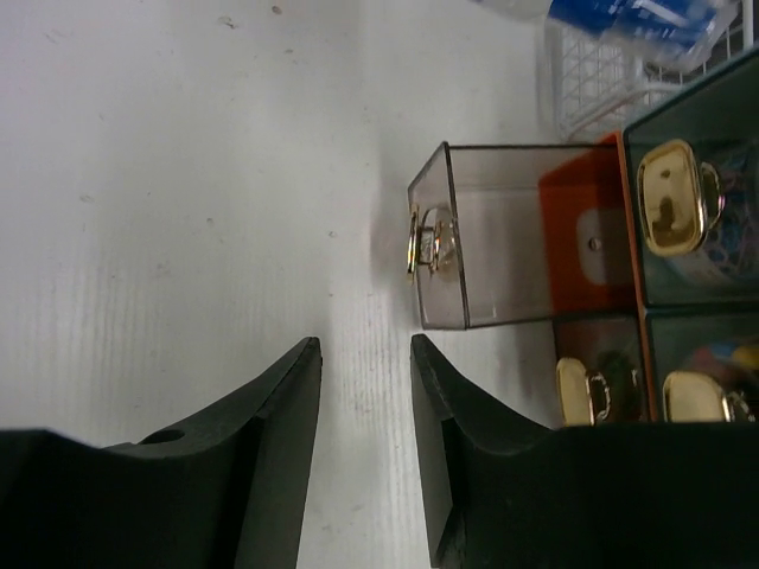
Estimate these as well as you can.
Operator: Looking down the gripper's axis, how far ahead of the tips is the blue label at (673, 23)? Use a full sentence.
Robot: The blue label at (673, 23) lies ahead of the gripper tips, along the gripper axis, by 1.9 in.
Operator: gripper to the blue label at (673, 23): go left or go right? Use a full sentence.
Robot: The blue label at (673, 23) lies to the gripper's right.
